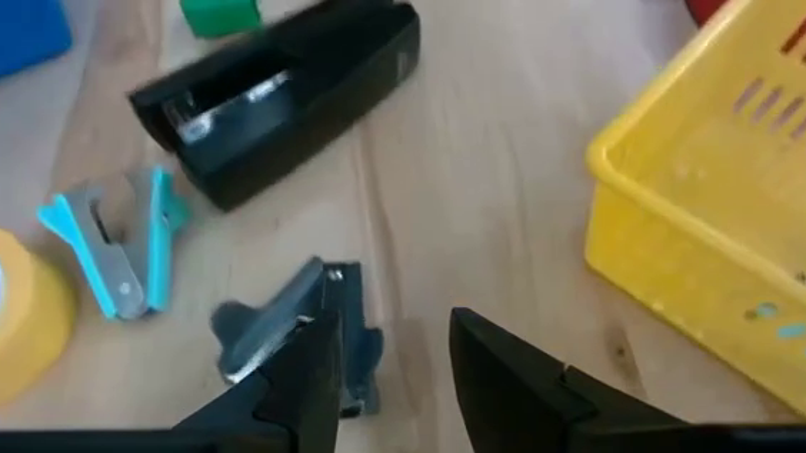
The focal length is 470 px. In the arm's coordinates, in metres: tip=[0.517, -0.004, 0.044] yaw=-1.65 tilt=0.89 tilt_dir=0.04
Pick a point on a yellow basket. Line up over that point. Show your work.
Yellow basket: pixel (705, 159)
Where the gripper would land: (415, 386)
Gap right in the picture ≈ 0.115 m
Gap up in the picture ≈ 0.081 m
Picture right, in the arm's axes = (cos(yaw), sin(yaw)) = (cos(-1.65), sin(-1.65)) = (-0.079, -0.997)
Picture up, in the arm's axes = (-sin(yaw), cos(yaw)) = (0.997, -0.079)
Move = gap right * picture right + gap up * picture up = 0.115 * (-0.079, -0.997) + 0.081 * (0.997, -0.079) = (0.072, -0.121) m
Target = tip + move = (0.517, -0.004) + (0.072, -0.121) = (0.589, -0.125) m
Length of the move = sqrt(0.072^2 + (-0.121)^2) = 0.141 m
Lined up before the move (within 0.02 m)? 0.141 >= 0.02, so no
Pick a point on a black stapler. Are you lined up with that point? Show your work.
Black stapler: pixel (247, 109)
Where the gripper would land: (415, 386)
Gap right in the picture ≈ -0.057 m
Gap up in the picture ≈ 0.098 m
Picture right, in the arm's axes = (cos(yaw), sin(yaw)) = (cos(-1.65), sin(-1.65)) = (-0.079, -0.997)
Picture up, in the arm's axes = (-sin(yaw), cos(yaw)) = (0.997, -0.079)
Move = gap right * picture right + gap up * picture up = -0.057 * (-0.079, -0.997) + 0.098 * (0.997, -0.079) = (0.102, 0.049) m
Target = tip + move = (0.517, -0.004) + (0.102, 0.049) = (0.619, 0.045) m
Length of the move = sqrt(0.102^2 + 0.049^2) = 0.113 m
Lined up (within 0.02 m)? 0.113 >= 0.02, so no
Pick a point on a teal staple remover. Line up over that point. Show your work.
Teal staple remover: pixel (125, 265)
Where the gripper would land: (415, 386)
Gap right in the picture ≈ -0.099 m
Gap up in the picture ≈ 0.040 m
Picture right, in the arm's axes = (cos(yaw), sin(yaw)) = (cos(-1.65), sin(-1.65)) = (-0.079, -0.997)
Picture up, in the arm's axes = (-sin(yaw), cos(yaw)) = (0.997, -0.079)
Move = gap right * picture right + gap up * picture up = -0.099 * (-0.079, -0.997) + 0.040 * (0.997, -0.079) = (0.048, 0.096) m
Target = tip + move = (0.517, -0.004) + (0.048, 0.096) = (0.565, 0.092) m
Length of the move = sqrt(0.048^2 + 0.096^2) = 0.107 m
Lined up before the move (within 0.02 m)? 0.107 >= 0.02, so no
